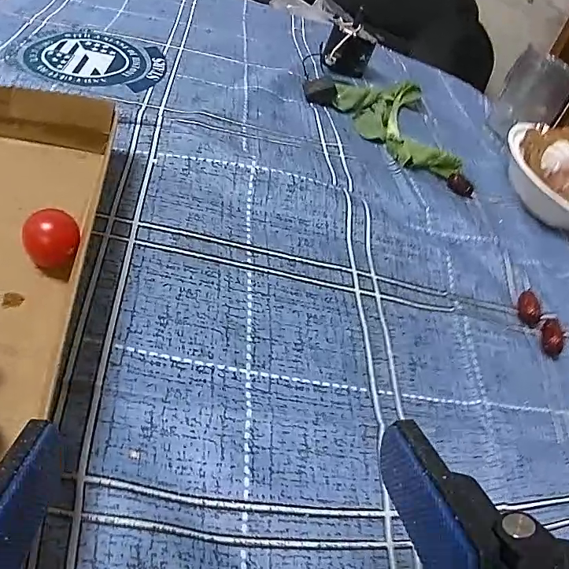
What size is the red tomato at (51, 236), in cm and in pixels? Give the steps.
True size ≈ 3.1 cm
Edge pixels: (51, 208), (51, 269)
Size in the image = 269 - 208 = 61 px
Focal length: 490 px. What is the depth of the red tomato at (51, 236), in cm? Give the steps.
Distance = focal length * true size / size in the image = 490 * 3.1 / 61 = 24.9 cm
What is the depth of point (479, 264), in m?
0.351
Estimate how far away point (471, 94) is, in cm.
62.2
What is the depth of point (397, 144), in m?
0.420
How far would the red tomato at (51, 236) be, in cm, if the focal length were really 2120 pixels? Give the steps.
Distance = focal length * true size / size in the image = 2120 * 3.1 / 61 = 107.7 cm
